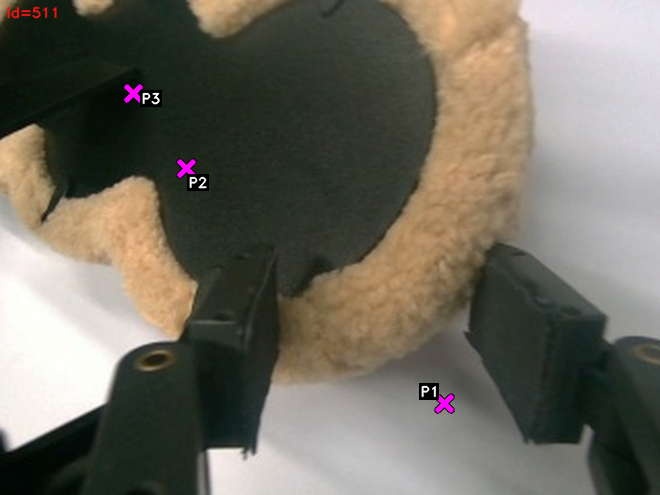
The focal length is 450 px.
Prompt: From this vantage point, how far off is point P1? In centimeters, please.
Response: 12.7 cm.

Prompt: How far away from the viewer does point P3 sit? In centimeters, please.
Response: 16.6 cm.

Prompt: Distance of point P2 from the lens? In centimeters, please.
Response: 14.2 cm.

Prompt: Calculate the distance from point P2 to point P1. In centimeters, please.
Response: 10.6 cm.

